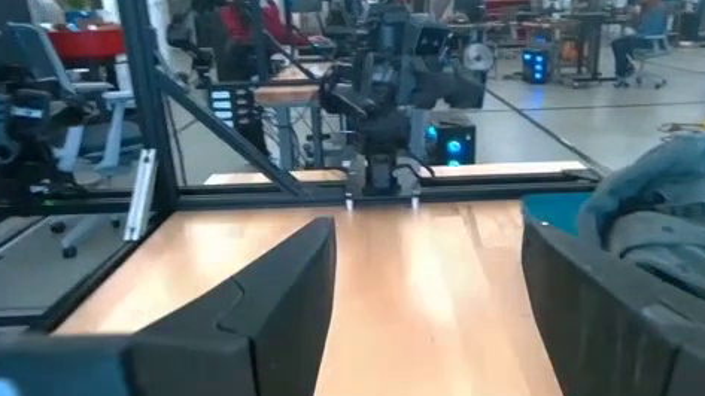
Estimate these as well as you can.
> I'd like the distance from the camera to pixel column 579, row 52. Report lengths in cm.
I'd say 468.2 centimetres.
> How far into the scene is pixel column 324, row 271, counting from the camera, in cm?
Somewhere near 9.2 centimetres.
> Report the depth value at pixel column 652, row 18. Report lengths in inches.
Roughly 174.6 inches.
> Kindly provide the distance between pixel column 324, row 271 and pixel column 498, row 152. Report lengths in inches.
That's roughly 130.9 inches.
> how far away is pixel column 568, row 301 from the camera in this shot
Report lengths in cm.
8.6 centimetres from the camera.
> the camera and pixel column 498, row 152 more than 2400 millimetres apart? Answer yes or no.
yes
